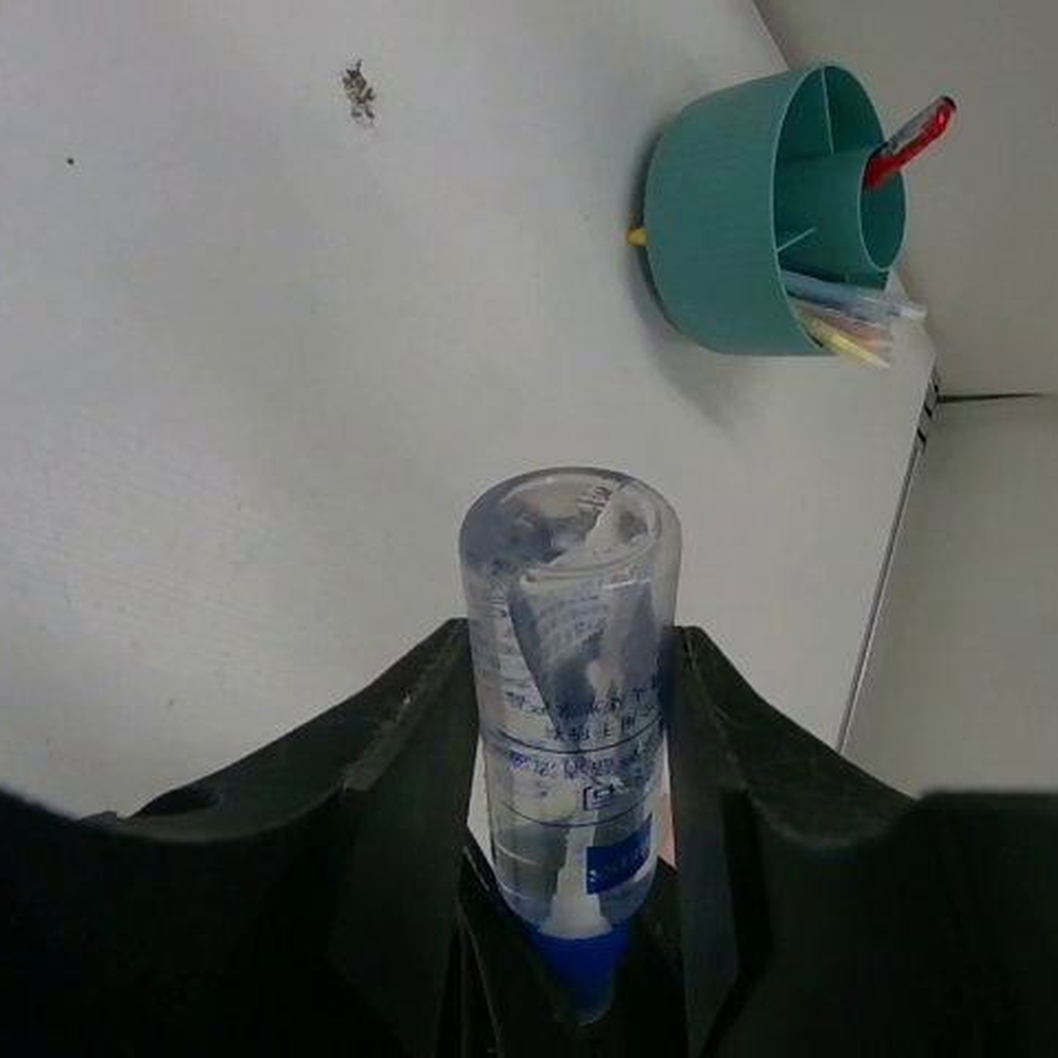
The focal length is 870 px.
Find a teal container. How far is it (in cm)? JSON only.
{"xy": [754, 197], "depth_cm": 40.8}
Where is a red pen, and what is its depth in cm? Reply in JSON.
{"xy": [926, 126], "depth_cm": 39.2}
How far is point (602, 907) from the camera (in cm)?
15.8
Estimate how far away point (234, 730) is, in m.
0.32
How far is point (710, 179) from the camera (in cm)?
42.4
